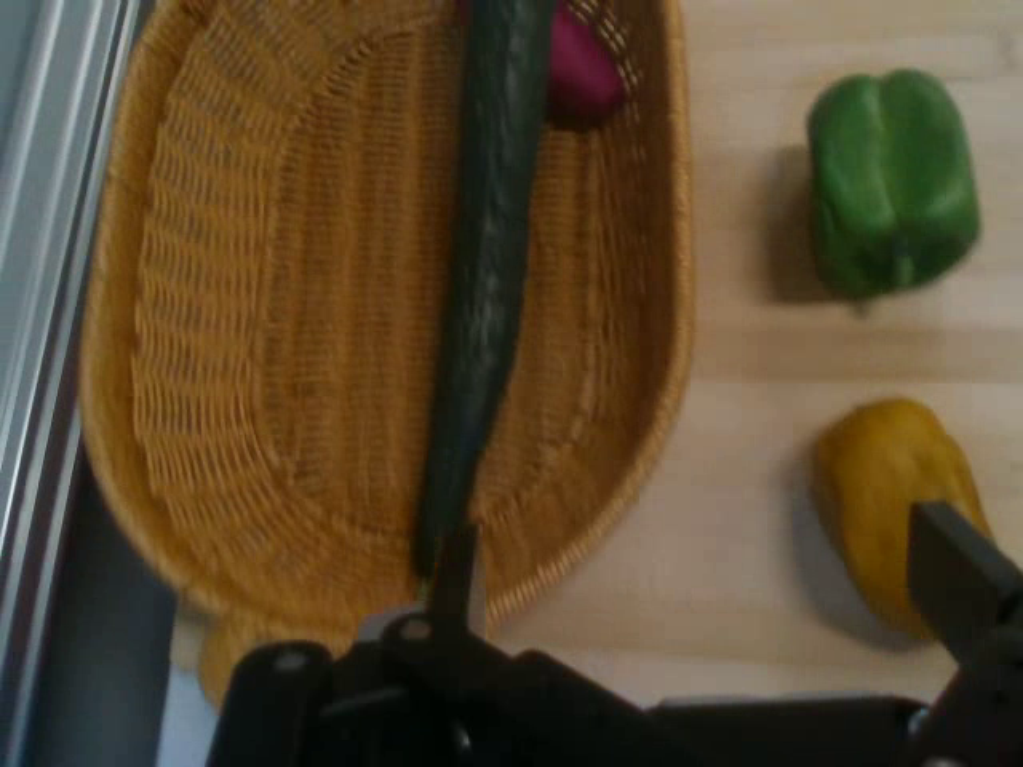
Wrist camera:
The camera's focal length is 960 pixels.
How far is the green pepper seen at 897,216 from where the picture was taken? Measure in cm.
approximately 37.8 cm
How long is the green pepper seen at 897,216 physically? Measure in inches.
approximately 3.4 in
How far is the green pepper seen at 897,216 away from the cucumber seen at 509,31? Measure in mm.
approximately 176 mm
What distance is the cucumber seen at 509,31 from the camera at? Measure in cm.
approximately 41.2 cm
